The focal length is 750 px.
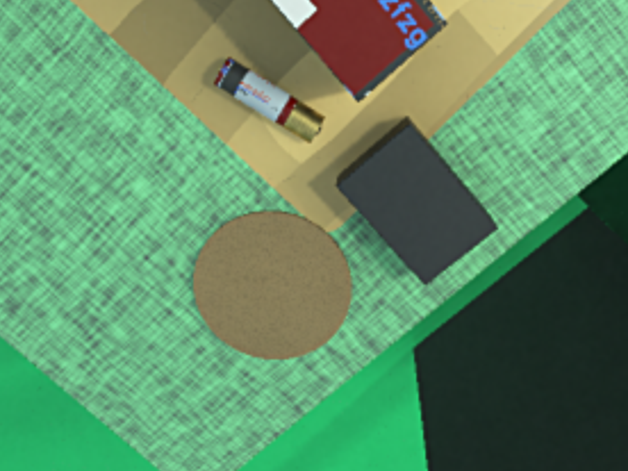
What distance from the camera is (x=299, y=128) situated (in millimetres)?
440

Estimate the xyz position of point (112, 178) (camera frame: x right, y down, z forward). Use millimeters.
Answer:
(-125, -35, 476)

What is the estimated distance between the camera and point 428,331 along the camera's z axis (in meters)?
1.30

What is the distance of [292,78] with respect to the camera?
44.9 centimetres

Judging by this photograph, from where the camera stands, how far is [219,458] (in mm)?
534

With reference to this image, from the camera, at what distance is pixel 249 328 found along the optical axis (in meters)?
0.50

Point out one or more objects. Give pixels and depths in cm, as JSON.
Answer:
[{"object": "battery", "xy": [269, 101], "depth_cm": 43.6}, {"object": "coaster", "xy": [271, 285], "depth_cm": 48.6}]

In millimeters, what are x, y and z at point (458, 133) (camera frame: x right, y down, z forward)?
(88, -62, 451)

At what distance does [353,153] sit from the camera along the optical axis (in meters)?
0.46

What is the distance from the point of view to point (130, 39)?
45.0 centimetres

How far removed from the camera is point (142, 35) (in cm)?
44.8
